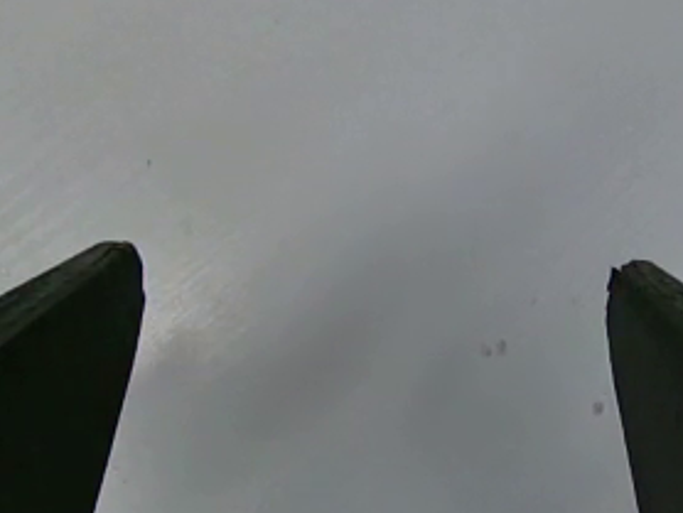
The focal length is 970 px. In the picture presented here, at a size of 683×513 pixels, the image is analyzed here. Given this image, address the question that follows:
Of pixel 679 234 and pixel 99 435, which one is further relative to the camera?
pixel 679 234

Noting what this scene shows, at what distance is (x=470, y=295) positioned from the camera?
32.0 centimetres

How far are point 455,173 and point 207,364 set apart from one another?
10.2 centimetres

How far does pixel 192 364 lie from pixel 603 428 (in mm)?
135

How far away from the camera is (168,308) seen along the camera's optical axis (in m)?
0.31

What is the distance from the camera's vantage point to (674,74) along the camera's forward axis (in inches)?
13.37

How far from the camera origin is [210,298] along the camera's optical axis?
0.31m

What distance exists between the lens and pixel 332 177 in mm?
318

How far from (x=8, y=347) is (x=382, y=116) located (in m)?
0.23

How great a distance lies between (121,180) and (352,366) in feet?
0.31

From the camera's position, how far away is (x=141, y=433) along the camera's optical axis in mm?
300

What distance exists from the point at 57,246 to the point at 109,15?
7.7 cm

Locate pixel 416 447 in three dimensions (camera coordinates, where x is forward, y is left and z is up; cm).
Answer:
(31.1, -2.4, -6.0)

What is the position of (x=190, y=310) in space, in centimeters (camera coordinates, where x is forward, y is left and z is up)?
(30.7, 4.6, -1.6)

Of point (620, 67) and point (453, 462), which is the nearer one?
point (453, 462)

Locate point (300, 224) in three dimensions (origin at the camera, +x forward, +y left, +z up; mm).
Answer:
(314, 13, 11)

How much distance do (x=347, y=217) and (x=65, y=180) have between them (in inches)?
3.52

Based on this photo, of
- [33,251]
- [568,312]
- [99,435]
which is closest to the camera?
[99,435]

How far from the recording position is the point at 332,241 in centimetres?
31.5

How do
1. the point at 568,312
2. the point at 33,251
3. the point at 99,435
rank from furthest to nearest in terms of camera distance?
the point at 568,312, the point at 33,251, the point at 99,435

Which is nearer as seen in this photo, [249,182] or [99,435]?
[99,435]

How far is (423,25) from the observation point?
329 mm

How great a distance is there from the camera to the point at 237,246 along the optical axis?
31.1 centimetres
